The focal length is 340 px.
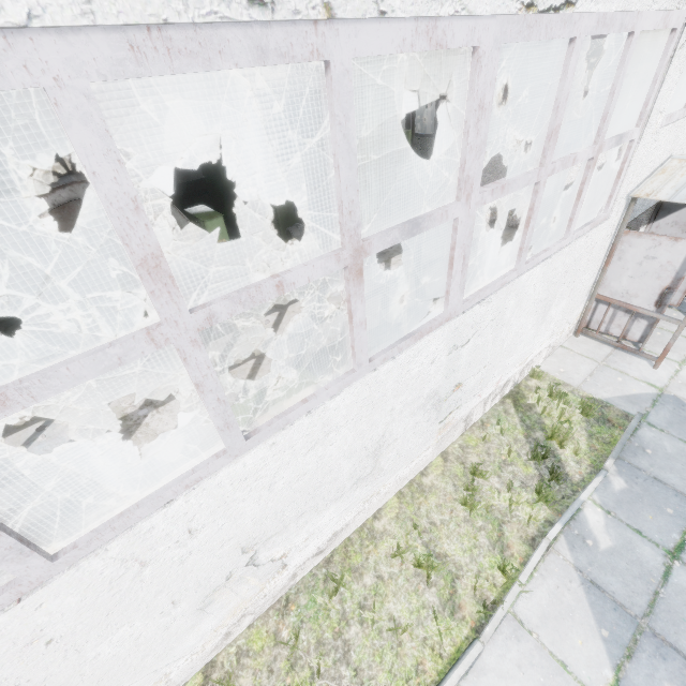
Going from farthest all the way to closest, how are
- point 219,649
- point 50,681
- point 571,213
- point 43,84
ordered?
point 571,213 → point 219,649 → point 50,681 → point 43,84

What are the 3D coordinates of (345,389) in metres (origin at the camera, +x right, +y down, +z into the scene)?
(0.02, 0.43, 3.16)

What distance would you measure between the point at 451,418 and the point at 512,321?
1693 mm

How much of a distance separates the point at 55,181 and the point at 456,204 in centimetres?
761

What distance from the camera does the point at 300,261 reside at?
2363 millimetres

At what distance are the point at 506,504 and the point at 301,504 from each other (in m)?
3.09

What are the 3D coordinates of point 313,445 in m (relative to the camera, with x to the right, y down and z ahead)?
(-0.28, 0.96, 3.22)

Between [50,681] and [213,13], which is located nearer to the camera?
[213,13]

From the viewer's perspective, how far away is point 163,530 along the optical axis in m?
2.50

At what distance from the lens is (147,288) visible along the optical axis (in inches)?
68.5

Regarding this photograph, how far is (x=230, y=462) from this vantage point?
266cm

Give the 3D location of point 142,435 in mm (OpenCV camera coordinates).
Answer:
(-3685, 1700, 6289)

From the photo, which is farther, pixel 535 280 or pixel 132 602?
pixel 535 280

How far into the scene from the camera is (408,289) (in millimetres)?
9484

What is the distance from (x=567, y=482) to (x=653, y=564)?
3.85 ft

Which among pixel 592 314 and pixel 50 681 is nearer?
pixel 50 681

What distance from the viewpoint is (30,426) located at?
672 cm

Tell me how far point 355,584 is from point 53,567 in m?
3.32

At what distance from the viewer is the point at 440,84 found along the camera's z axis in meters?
11.9

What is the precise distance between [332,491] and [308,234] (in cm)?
847

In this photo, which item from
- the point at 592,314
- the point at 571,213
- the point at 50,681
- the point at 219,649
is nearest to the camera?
the point at 50,681

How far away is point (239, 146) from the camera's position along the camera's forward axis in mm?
12945

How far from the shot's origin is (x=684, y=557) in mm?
4184
